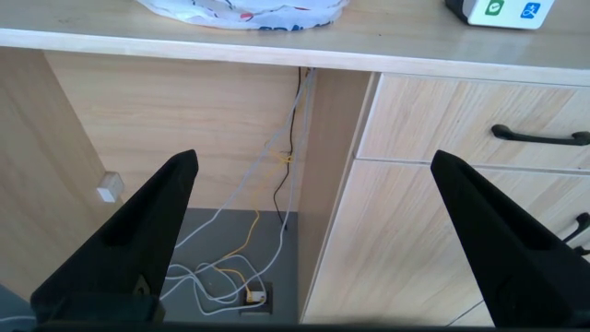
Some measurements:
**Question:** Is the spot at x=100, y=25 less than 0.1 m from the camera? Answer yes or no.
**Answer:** no

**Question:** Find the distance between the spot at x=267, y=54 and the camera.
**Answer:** 0.313 m

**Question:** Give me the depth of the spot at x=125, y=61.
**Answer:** 0.839 m

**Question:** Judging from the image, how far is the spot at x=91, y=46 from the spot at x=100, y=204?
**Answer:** 0.980 m

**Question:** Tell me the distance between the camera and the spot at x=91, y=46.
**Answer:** 0.307 m

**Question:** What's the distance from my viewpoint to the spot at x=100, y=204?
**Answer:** 1.113 m

